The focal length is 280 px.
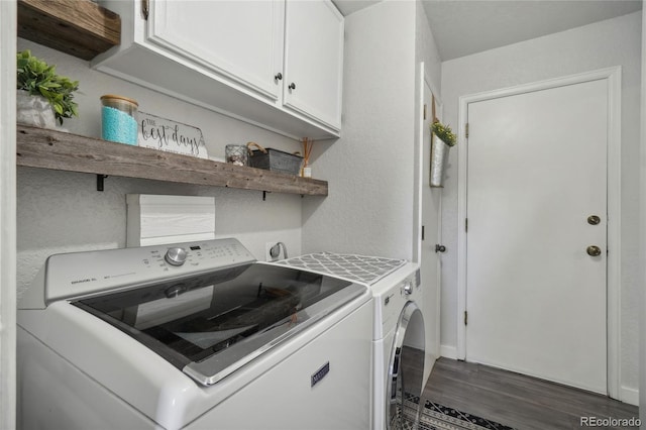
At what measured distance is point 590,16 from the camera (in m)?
1.87

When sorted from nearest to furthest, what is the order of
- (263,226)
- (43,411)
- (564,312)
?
(43,411)
(263,226)
(564,312)

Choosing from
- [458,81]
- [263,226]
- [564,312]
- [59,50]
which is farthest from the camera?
[458,81]

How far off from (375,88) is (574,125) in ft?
4.86

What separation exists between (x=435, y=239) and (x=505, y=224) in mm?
552

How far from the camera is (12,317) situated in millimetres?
459

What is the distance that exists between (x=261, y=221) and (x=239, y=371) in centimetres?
118

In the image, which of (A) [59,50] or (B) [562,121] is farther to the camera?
(B) [562,121]

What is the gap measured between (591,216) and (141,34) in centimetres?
267

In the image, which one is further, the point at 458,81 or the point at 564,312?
the point at 458,81

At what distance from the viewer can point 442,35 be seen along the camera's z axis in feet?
6.85

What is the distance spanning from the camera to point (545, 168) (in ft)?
6.85

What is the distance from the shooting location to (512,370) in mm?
2174

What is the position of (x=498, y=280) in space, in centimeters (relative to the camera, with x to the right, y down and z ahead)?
(138, 51, 224)

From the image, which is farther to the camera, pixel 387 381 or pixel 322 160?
pixel 322 160

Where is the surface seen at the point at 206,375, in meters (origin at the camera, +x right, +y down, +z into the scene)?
(-0.19, 0.26, 0.46)

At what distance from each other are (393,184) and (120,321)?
1461mm

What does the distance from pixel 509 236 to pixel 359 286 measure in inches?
69.1

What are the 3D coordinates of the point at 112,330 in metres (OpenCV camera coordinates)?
(-0.41, 0.23, 0.56)

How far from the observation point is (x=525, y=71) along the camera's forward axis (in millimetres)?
2154

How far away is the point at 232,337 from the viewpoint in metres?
0.61

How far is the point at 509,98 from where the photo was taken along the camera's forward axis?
2211mm

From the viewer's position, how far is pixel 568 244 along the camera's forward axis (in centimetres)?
202
